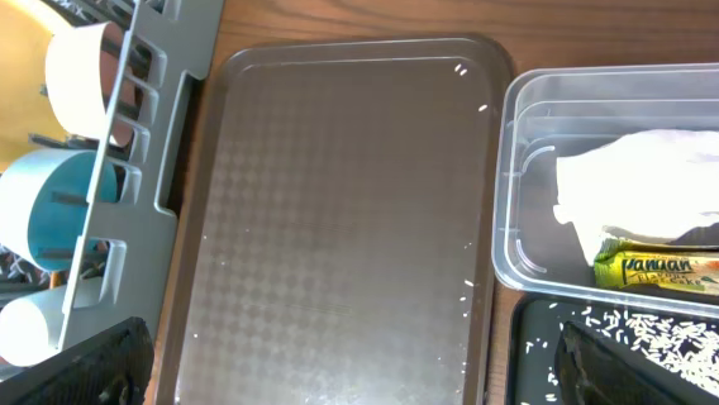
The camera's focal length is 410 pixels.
**Give me the depth of pixel x=251, y=90. Report lengths in cm. Number only.**
43

**Please tell me whether pixel x=58, y=284 or pixel x=123, y=215 is farther from the camera.**
pixel x=58, y=284

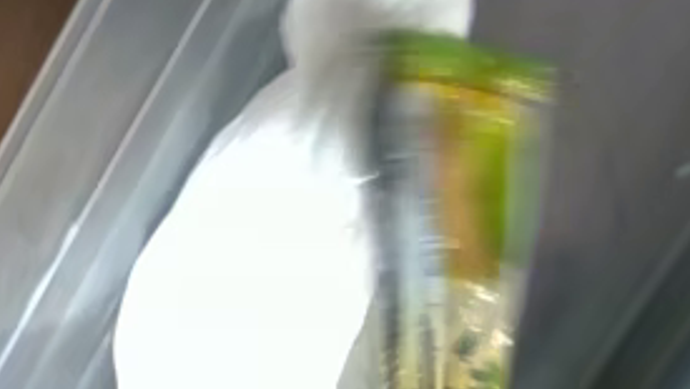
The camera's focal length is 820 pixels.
**Give me the depth of pixel x=545, y=179. Report lengths in cm. Number only.**
22

